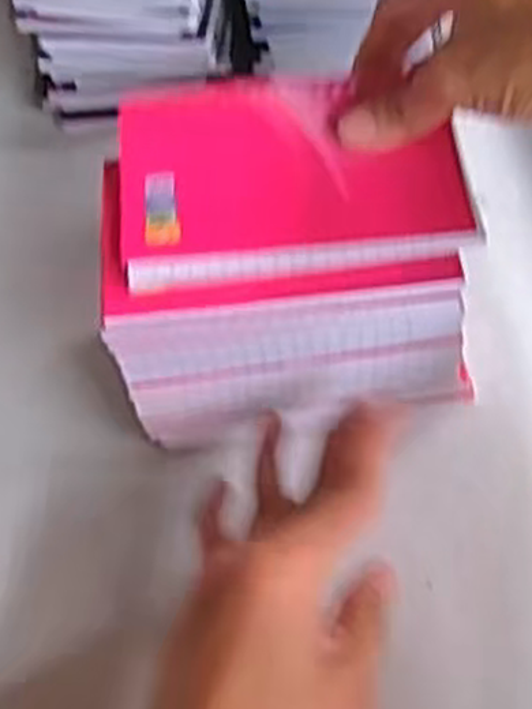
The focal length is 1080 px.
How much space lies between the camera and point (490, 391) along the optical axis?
1.536 feet

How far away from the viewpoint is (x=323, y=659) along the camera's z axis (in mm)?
331

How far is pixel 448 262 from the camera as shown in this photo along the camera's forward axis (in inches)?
15.52

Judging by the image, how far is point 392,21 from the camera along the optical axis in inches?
16.41

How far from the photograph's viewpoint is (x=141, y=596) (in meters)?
0.429

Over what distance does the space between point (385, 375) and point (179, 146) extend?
121 millimetres

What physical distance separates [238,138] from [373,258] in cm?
7.5

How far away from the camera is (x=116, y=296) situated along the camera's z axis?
390 mm

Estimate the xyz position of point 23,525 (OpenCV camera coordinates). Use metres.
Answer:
(-0.098, 0.069, 0.442)

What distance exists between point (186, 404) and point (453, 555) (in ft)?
0.395

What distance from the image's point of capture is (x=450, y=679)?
0.405 metres

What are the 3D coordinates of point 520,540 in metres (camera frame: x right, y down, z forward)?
(0.101, 0.073, 0.437)

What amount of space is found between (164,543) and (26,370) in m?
0.101

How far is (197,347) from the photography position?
40.3 centimetres

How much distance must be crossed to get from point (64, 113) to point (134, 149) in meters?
0.161

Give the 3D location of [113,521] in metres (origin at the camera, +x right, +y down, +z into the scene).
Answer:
(-0.061, 0.067, 0.442)

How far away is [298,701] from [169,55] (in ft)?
1.047

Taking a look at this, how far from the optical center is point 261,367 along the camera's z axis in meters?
0.420
